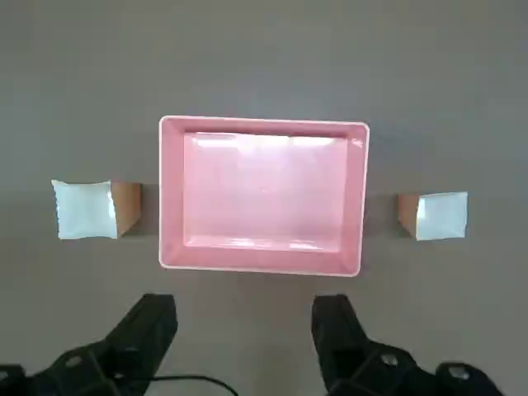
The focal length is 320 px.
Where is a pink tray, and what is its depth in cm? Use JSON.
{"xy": [262, 195], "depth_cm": 59.3}
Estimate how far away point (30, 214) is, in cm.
61.2
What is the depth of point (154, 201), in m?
0.602
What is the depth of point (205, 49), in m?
0.568
